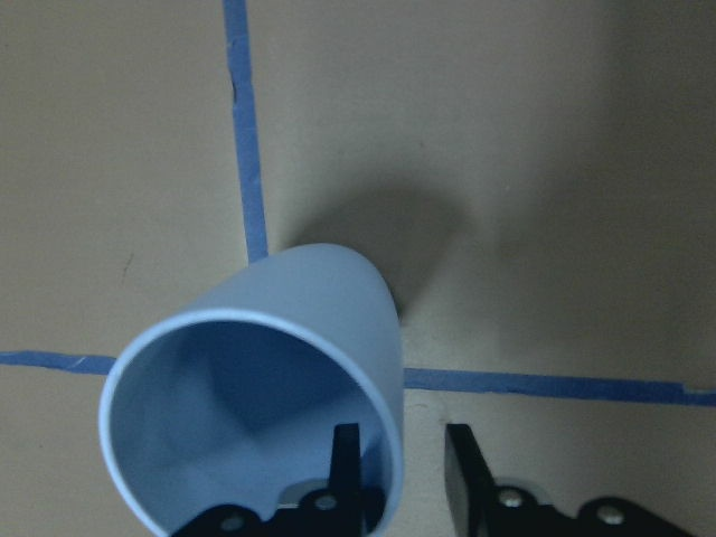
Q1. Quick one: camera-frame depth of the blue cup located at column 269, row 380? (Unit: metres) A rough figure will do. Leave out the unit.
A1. 0.20

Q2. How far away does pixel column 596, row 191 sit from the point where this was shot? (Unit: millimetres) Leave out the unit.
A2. 192

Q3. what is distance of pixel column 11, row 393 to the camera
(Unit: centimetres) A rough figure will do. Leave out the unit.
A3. 28

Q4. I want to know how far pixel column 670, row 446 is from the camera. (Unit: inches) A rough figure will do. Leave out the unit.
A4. 8

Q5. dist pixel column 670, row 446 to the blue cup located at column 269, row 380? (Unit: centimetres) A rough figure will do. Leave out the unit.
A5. 16

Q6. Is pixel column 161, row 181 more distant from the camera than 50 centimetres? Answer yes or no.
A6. no

